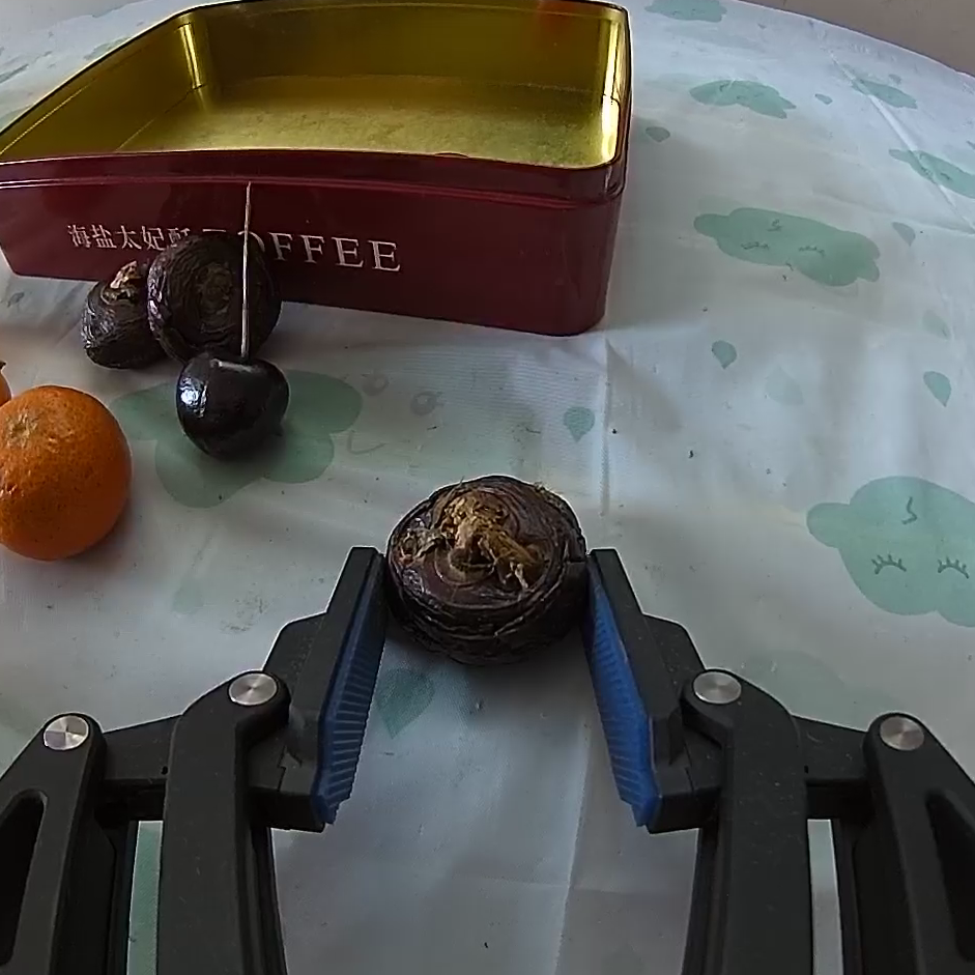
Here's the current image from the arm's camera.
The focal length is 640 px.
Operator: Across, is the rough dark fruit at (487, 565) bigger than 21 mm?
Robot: Yes.
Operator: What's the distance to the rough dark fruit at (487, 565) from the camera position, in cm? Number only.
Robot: 10.7
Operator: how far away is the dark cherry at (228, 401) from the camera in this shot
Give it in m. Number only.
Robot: 0.137
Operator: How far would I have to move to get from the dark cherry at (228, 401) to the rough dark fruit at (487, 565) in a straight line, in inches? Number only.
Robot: 2.8
